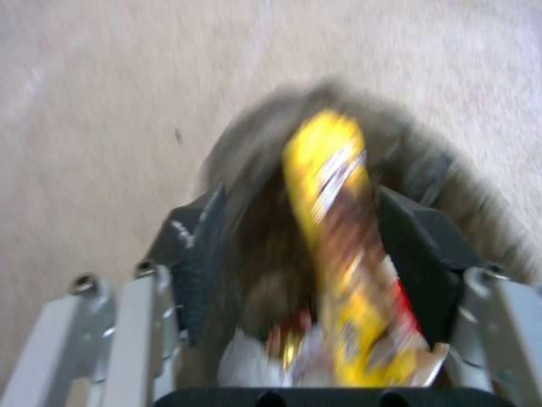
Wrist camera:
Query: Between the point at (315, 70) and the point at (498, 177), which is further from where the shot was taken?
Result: The point at (315, 70).
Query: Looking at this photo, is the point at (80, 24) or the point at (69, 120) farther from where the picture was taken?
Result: The point at (80, 24).
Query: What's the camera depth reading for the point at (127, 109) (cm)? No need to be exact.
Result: 57 cm.
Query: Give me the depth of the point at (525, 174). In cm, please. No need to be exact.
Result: 53 cm.
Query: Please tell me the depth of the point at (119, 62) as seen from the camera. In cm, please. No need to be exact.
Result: 63 cm.
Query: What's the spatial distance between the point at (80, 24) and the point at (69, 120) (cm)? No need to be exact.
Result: 26 cm.
